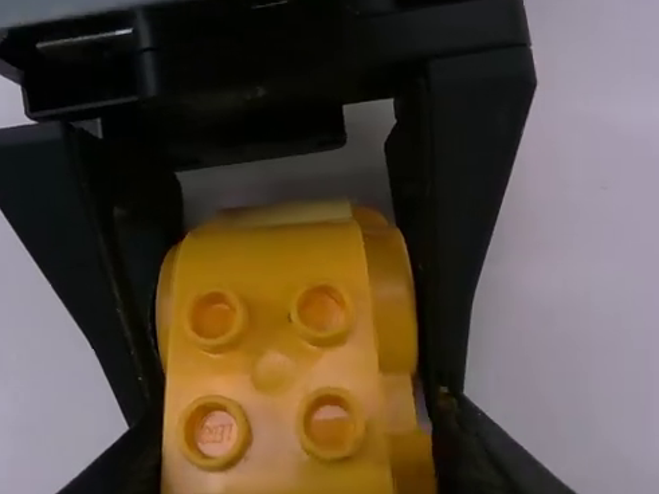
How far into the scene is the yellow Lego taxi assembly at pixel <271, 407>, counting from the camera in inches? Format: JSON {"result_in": 3.2}
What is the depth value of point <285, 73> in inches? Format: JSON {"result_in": 3.5}
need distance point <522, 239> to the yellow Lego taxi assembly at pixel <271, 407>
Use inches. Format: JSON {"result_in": 3.8}
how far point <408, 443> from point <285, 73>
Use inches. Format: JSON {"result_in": 2.6}
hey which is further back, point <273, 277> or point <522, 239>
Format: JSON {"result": "point <522, 239>"}
